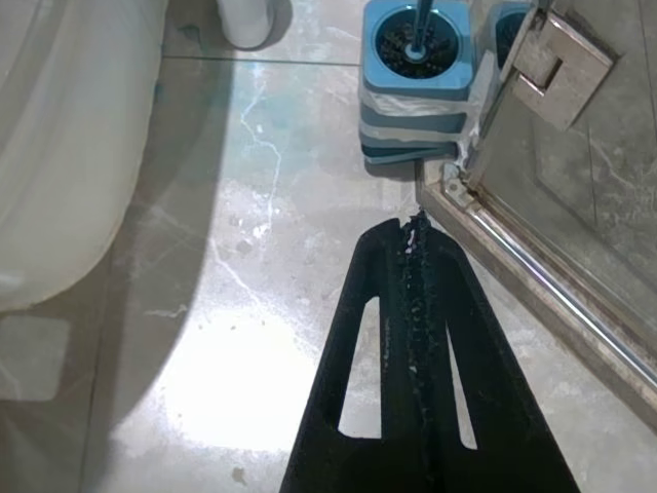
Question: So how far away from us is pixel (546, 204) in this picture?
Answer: 57.8cm

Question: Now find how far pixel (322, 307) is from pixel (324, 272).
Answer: 4.1cm

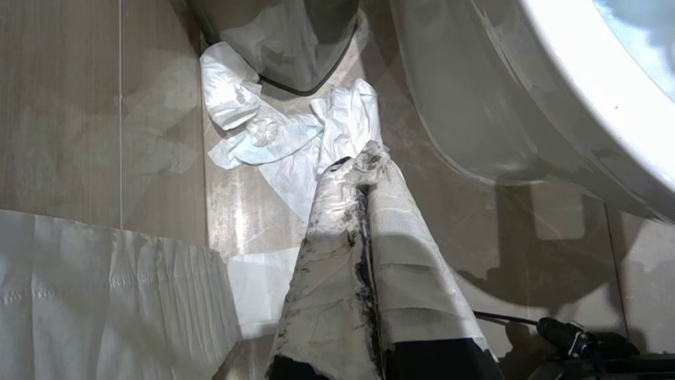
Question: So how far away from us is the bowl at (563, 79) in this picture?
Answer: 26.2cm

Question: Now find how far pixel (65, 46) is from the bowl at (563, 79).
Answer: 35.5cm

